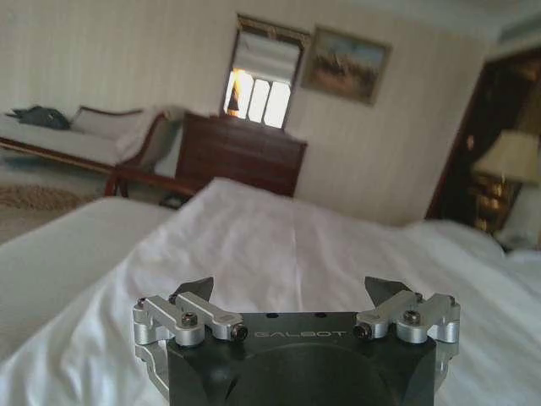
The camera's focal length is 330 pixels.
**Question:** So how far away from us is the spot at pixel (491, 190) in this picture in feet?
**Answer:** about 8 ft

**Question:** depth from camera for the spot at pixel (2, 349)
(in feet)
**Answer:** about 2 ft

**Question:** How far away from the viewer does the spot at pixel (200, 139) sit in feet?
**Answer:** about 10 ft

**Question:** please estimate depth for the spot at pixel (91, 256)
(in feet)
**Answer:** about 3 ft

